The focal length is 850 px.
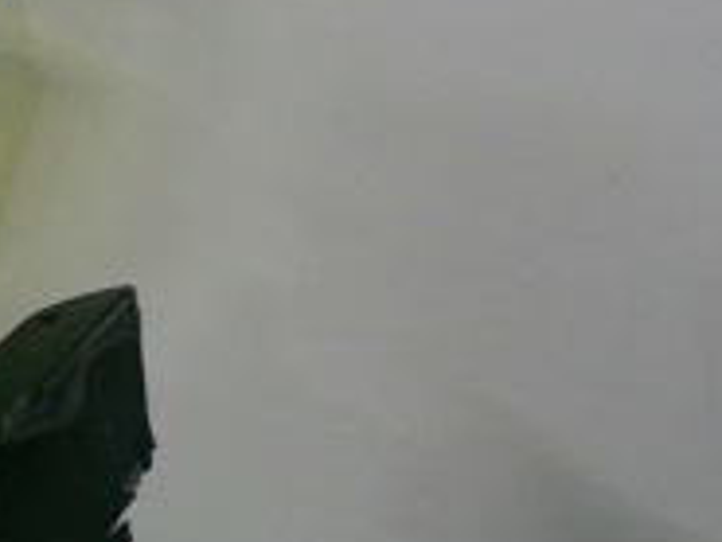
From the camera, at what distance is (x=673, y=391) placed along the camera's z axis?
0.477 ft

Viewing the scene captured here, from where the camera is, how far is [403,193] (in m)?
0.177

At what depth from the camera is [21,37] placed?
22.2 centimetres

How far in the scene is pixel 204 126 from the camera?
19.6 cm

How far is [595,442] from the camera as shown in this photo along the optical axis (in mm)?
142

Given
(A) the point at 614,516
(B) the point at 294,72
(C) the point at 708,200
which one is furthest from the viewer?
(B) the point at 294,72

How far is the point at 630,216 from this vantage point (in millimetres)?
167

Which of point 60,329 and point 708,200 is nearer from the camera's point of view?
point 60,329

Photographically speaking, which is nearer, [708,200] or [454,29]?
[708,200]

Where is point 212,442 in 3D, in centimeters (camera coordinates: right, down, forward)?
(-2.6, 3.0, 15.1)

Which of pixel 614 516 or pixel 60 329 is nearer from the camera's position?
pixel 60 329

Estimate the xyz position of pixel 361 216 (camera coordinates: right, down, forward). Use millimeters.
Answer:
(0, -11, 175)

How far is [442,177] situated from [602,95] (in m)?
0.041

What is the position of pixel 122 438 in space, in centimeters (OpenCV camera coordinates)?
(-2.5, 1.7, 8.9)

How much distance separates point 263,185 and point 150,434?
95 mm

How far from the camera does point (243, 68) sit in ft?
0.672

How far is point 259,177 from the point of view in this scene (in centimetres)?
18.5

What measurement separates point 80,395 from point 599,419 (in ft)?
0.310

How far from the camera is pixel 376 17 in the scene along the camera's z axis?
210mm

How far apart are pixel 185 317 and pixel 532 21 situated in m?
0.108

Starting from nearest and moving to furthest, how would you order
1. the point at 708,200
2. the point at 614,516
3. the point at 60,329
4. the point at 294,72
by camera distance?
the point at 60,329 < the point at 614,516 < the point at 708,200 < the point at 294,72

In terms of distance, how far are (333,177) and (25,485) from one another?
12.0cm

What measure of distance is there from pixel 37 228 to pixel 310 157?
2.38 inches
